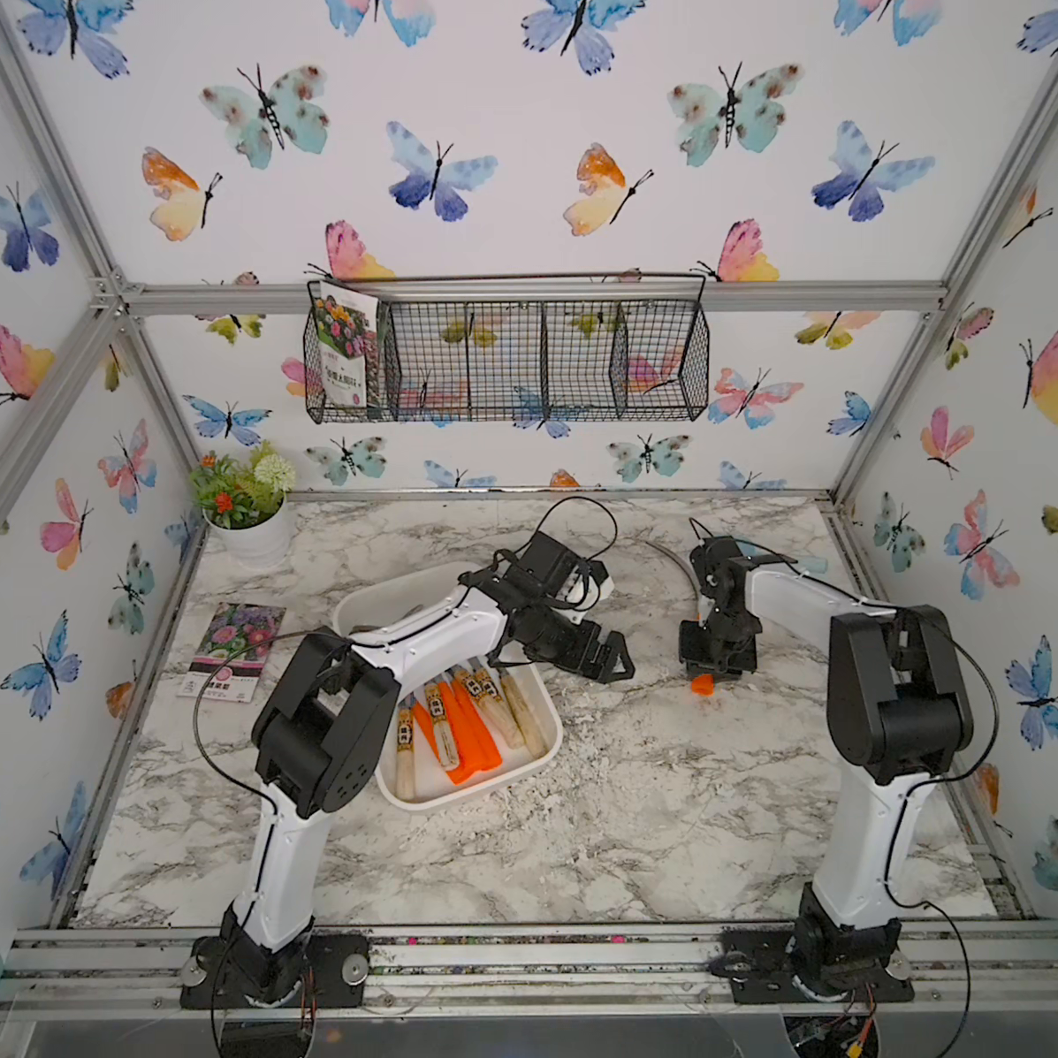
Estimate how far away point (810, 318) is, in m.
1.015
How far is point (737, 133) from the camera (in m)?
0.816
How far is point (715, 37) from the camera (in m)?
0.746
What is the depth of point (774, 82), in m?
0.775
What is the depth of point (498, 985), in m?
0.746
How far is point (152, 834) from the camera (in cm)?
85.4
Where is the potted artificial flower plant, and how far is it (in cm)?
(242, 500), 102.0 cm
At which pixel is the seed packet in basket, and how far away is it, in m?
(345, 322), 0.893 m
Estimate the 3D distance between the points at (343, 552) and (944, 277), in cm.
100.1
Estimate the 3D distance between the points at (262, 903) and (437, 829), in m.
0.284
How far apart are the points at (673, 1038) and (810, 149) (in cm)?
105.4
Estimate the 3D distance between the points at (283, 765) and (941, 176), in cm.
104.0
